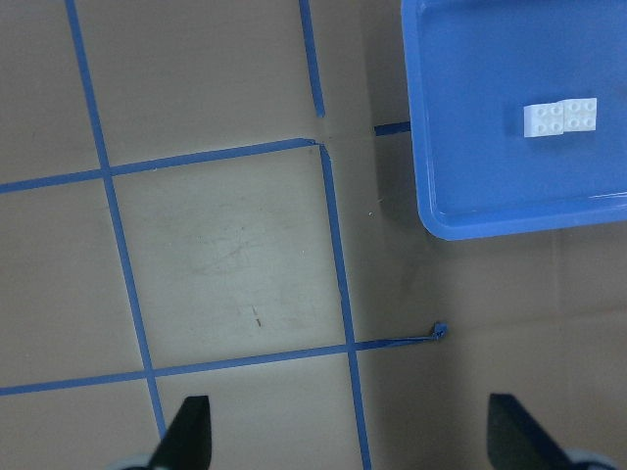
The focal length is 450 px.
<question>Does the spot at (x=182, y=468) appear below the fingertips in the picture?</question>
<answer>Yes.</answer>
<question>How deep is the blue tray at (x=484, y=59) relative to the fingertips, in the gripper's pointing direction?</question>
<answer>About 33.2cm.</answer>
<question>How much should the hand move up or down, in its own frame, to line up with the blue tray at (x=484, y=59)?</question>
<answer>Up: 20.8cm.</answer>
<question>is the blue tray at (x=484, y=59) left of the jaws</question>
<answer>No.</answer>
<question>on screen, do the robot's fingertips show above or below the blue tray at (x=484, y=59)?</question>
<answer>Below.</answer>
